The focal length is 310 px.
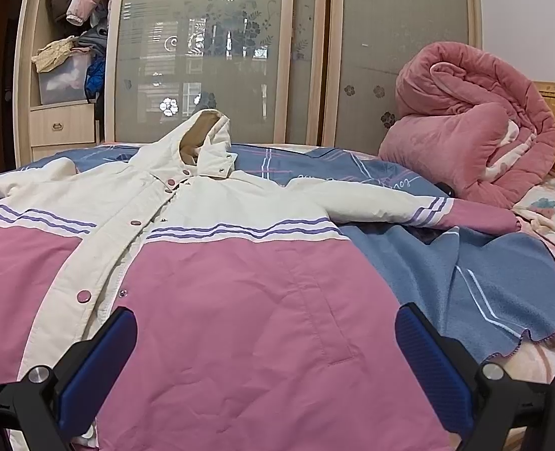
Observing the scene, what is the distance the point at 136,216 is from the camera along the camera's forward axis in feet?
1.343

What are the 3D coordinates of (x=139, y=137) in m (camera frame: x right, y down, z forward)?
(-0.613, -0.390, 1.242)

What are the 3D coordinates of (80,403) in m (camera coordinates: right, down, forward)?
(-0.052, 0.048, 0.060)

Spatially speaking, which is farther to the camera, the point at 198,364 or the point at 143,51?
the point at 143,51

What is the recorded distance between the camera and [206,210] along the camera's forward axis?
434mm

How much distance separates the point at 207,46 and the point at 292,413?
4.352 ft

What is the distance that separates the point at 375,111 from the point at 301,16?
1.802 ft

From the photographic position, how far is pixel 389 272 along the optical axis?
33.5cm

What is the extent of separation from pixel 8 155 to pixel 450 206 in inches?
107.13

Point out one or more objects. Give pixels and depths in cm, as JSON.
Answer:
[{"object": "rolled pink quilt", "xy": [467, 126], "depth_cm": 72.9}, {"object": "large hooded jacket", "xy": [231, 309], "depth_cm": 24.8}, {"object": "blue blanket", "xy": [463, 273], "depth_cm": 33.8}]

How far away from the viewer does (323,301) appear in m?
0.267

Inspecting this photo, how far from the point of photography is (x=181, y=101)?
1.207 metres

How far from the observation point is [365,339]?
0.236 m

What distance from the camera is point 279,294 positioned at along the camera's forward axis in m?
0.267

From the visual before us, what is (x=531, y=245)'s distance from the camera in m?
0.386

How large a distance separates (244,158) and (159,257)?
66.1cm

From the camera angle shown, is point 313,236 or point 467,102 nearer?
point 313,236

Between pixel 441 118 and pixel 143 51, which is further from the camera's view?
pixel 143 51
